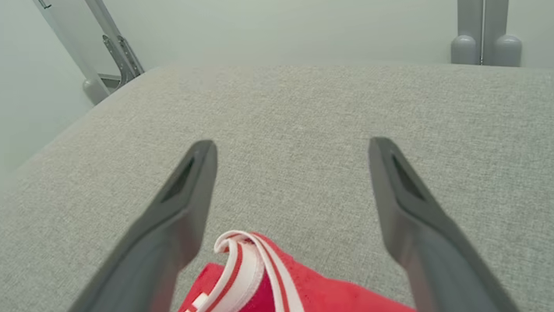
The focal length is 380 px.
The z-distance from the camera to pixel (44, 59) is 83.3 cm.
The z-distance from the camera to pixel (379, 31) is 69.3 cm.
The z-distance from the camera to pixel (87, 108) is 94.5 cm.
